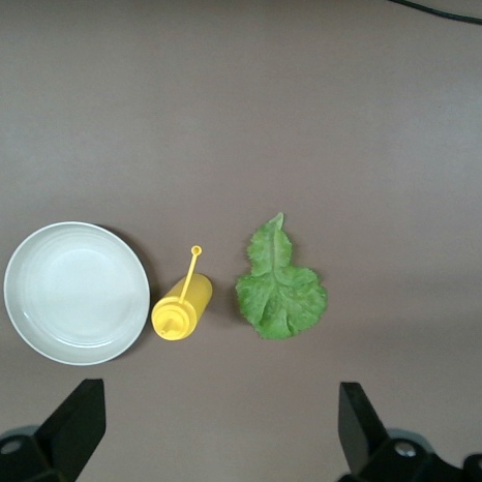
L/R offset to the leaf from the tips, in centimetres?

Right: 5.6 centimetres

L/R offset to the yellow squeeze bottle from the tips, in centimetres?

Left: 6.2 centimetres

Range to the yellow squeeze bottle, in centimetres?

40.3 centimetres

